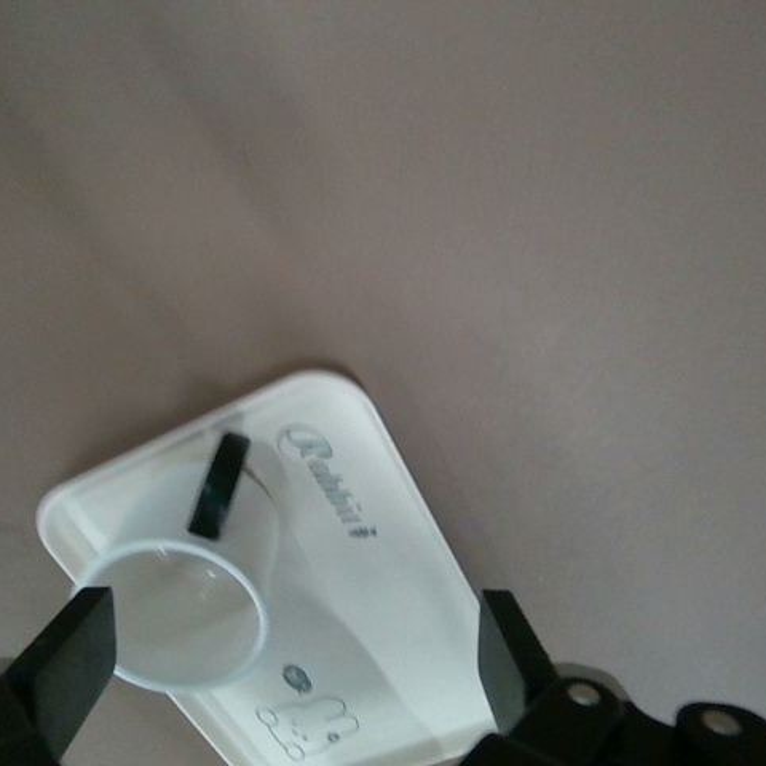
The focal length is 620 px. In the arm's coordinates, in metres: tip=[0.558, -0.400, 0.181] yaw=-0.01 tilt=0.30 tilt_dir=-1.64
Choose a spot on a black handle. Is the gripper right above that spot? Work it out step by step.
Black handle: pixel (225, 469)
Going straight down, the gripper lands at: (321, 378)
Offset right in the picture ≈ -0.045 m
Offset up in the picture ≈ -0.026 m
Picture right, in the arm's axes = (cos(yaw), sin(yaw)) = (cos(-0.01), sin(-0.01)) = (1.000, -0.010)
Picture up, in the arm's axes = (-sin(yaw), cos(yaw)) = (0.010, 1.000)
Move = offset right · picture right + offset up · picture up = -0.045 · (1.000, -0.010) + (-0.026) · (0.010, 1.000) = (-0.045, -0.026) m
Target = tip + move = (0.558, -0.400) + (-0.045, -0.026) = (0.513, -0.426) m
Length of the move = √((-0.045)² + (-0.026)²) = 0.052 m
Lined up (within 0.02 m)? 0.052 ≥ 0.02, so no
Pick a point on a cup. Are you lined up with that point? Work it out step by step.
Cup: pixel (187, 567)
Going straight down, the gripper lands at: (321, 378)
Offset right in the picture ≈ -0.084 m
Offset up in the picture ≈ -0.120 m
Picture right, in the arm's axes = (cos(yaw), sin(yaw)) = (cos(-0.01), sin(-0.01)) = (1.000, -0.010)
Picture up, in the arm's axes = (-sin(yaw), cos(yaw)) = (0.010, 1.000)
Move = offset right · picture right + offset up · picture up = -0.084 · (1.000, -0.010) + (-0.120) · (0.010, 1.000) = (-0.085, -0.119) m
Target = tip + move = (0.558, -0.400) + (-0.085, -0.119) = (0.473, -0.519) m
Length of the move = √((-0.085)² + (-0.119)²) = 0.146 m
Lined up (within 0.02 m)? 0.146 ≥ 0.02, so no
